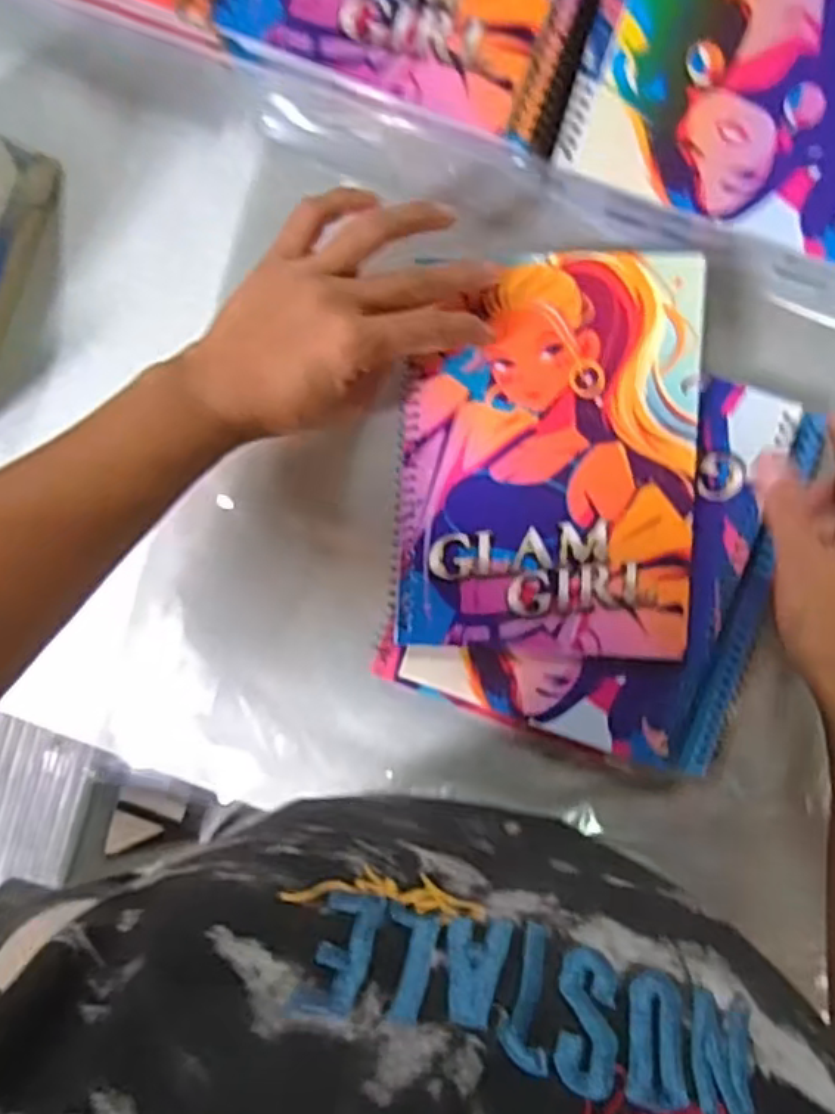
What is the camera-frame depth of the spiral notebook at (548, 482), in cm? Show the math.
Edge pixels: (577, 250), (574, 657)
Real size parallel to the image plane ≈ 20.3 cm
Apparent size = sqrt((577 - 574)^2 + (657 - 250)^2) = 407 px
Focal length ≈ 850 px
Depth = focal length * real size / apparent size = 850 * 20.3 / 407 = 42.4 cm
